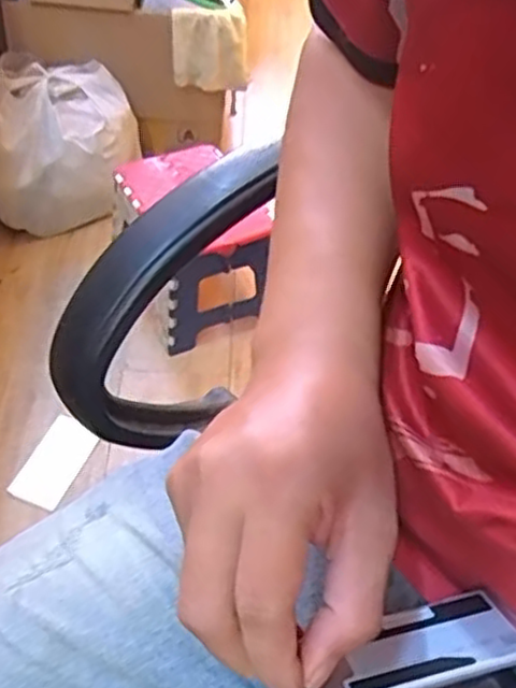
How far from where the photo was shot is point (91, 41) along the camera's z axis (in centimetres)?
147.4

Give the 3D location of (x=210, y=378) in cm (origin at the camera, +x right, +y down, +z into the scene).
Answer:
(-8.7, 6.4, 134.0)

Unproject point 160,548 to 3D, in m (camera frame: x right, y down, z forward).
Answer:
(-0.054, 0.114, 0.404)

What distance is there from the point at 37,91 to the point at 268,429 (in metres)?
1.327

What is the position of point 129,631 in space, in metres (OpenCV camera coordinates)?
(-0.070, 0.156, 0.388)

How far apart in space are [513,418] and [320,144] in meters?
0.196

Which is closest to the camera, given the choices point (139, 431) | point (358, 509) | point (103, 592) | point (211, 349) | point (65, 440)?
point (358, 509)

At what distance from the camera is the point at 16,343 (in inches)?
52.50

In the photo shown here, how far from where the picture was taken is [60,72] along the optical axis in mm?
1460

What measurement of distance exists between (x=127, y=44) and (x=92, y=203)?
0.309 metres

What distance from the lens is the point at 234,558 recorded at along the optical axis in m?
0.268

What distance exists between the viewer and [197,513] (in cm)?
27.2

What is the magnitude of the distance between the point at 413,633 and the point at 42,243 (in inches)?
52.78

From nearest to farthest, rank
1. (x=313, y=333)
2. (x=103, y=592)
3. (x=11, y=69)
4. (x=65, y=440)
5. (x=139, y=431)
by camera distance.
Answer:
(x=313, y=333), (x=103, y=592), (x=139, y=431), (x=65, y=440), (x=11, y=69)

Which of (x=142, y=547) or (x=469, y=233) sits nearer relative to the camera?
(x=469, y=233)

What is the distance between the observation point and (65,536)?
421 mm

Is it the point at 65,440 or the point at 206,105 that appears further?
the point at 206,105

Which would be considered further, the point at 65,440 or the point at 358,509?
the point at 65,440

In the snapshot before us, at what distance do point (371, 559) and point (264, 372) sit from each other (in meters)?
0.094

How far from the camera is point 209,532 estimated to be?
0.269 metres

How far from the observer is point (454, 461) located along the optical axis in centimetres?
32.4

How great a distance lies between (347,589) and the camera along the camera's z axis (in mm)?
276

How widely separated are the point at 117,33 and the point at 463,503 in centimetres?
140.1
